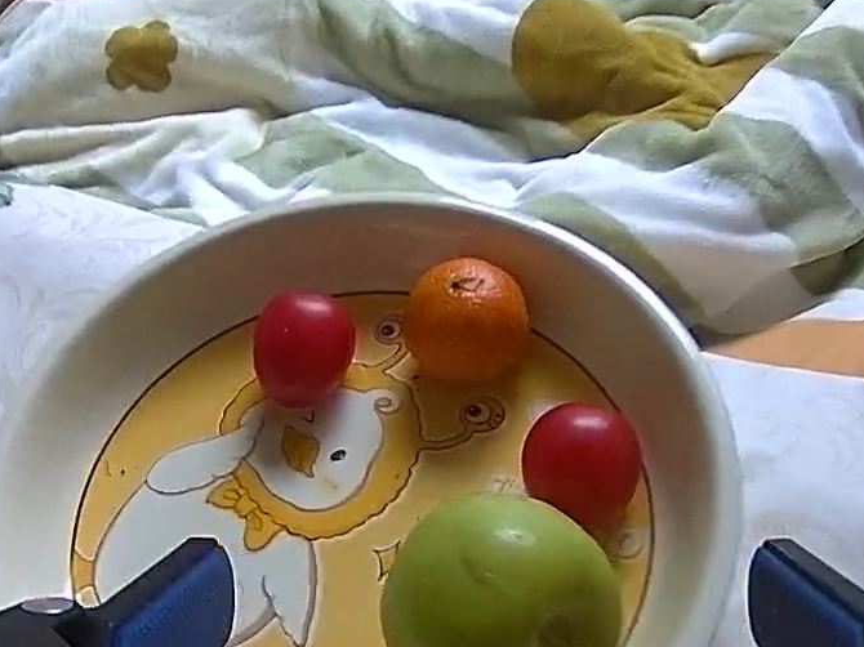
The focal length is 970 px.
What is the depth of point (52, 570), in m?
0.233
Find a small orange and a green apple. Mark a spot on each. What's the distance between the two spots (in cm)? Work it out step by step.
Small orange: pixel (467, 309), depth ≈ 26.1 cm
Green apple: pixel (503, 601), depth ≈ 18.7 cm
Gap in the image plane ≈ 6.0 cm
Depth gap = 26.1 − 18.7 = 7.4 cm
Total distance = √(gap in the image plane² + depth gap²) = √(6.0² + 7.4²) = 9.5 cm
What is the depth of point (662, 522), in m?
0.235
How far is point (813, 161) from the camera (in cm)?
53.3
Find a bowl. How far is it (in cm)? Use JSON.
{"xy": [123, 449], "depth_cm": 26.6}
